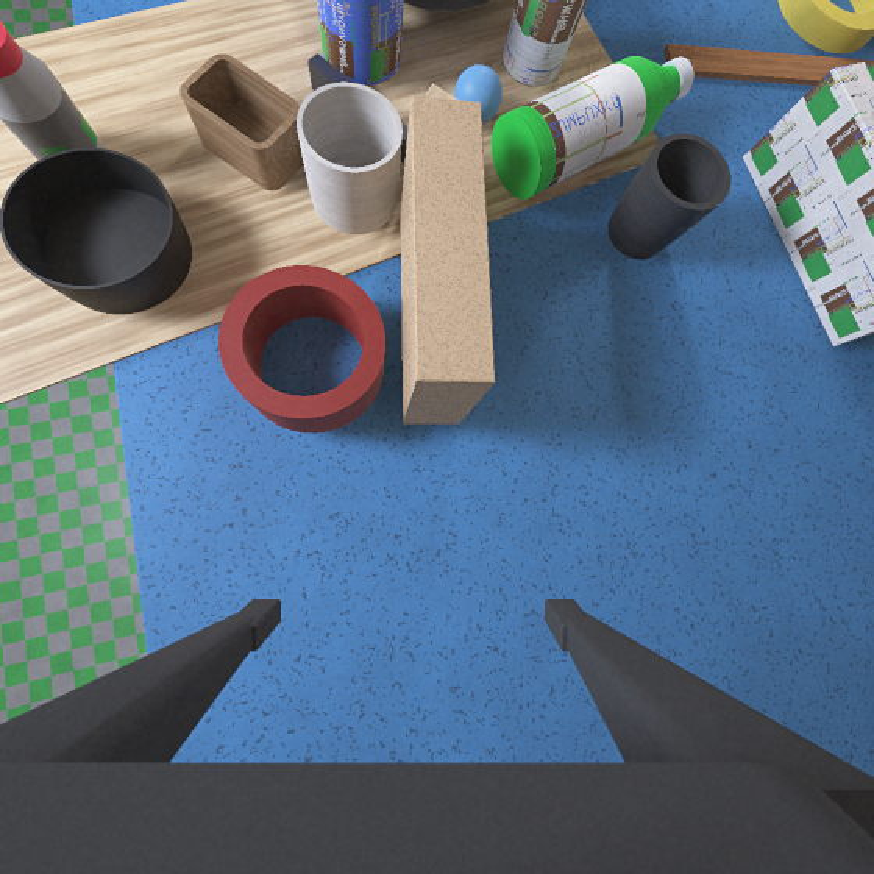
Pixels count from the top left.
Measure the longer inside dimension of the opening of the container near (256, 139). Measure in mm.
66 mm
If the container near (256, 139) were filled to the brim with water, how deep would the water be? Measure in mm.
37 mm
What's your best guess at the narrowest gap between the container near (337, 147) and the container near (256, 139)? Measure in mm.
13 mm
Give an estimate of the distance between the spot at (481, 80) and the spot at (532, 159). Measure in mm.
83 mm
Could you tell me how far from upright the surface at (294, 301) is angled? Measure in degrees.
0 deg
